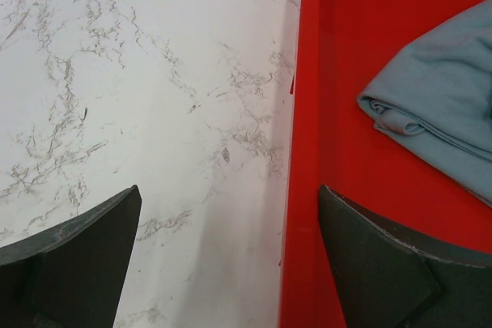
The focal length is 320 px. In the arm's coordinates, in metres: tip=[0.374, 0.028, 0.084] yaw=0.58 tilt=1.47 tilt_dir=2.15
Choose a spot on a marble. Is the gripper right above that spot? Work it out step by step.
Marble: at (128, 71)
Spot straight below the gripper: (224, 248)
Gap right in the image: about -0.091 m
Gap up in the image: about 0.164 m
Image right, in the arm's axes = (cos(yaw), sin(yaw)) = (cos(0.58), sin(0.58)) = (0.836, 0.548)
Image up, in the arm's axes = (-sin(yaw), cos(yaw)) = (-0.548, 0.836)
Move = gap right * image right + gap up * image up = -0.091 * (0.836, 0.548) + 0.164 * (-0.548, 0.836) = (-0.166, 0.087) m
Target = tip + move = (0.374, 0.028) + (-0.166, 0.087) = (0.208, 0.115) m
Length of the move = sqrt((-0.166)^2 + 0.087^2) = 0.187 m
Lined up (within 0.02 m)? 0.187 >= 0.02, so no
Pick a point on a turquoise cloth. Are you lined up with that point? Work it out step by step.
Turquoise cloth: at (430, 99)
Spot straight below the gripper: (224, 248)
Gap right in the image: about 0.163 m
Gap up in the image: about 0.110 m
Image right, in the arm's axes = (cos(yaw), sin(yaw)) = (cos(0.58), sin(0.58)) = (0.836, 0.548)
Image up, in the arm's axes = (-sin(yaw), cos(yaw)) = (-0.548, 0.836)
Move = gap right * image right + gap up * image up = 0.163 * (0.836, 0.548) + 0.110 * (-0.548, 0.836) = (0.076, 0.181) m
Target = tip + move = (0.374, 0.028) + (0.076, 0.181) = (0.450, 0.209) m
Length of the move = sqrt(0.076^2 + 0.181^2) = 0.196 m
Lined up (within 0.02 m)? 0.196 >= 0.02, so no
